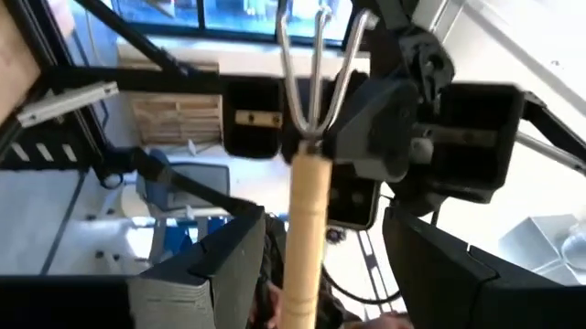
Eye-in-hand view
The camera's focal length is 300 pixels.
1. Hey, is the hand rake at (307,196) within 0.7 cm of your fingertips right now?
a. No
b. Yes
a.
